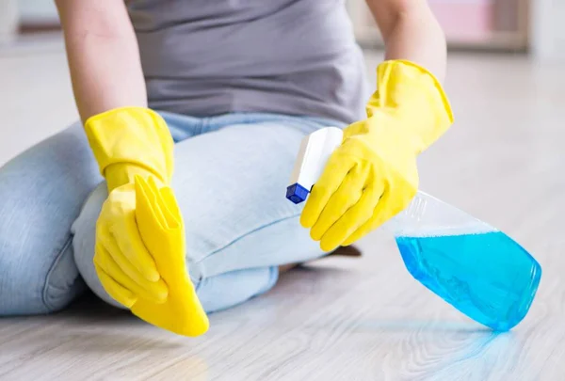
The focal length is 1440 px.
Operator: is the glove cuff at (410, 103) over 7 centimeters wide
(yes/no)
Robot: Yes
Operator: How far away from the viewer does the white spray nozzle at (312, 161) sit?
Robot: 141.4 centimeters
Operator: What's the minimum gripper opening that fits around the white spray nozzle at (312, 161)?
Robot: 2.8 centimeters
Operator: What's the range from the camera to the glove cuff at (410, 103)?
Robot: 151.3 centimeters
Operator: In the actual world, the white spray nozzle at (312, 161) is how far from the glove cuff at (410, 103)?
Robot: 15.8 centimeters
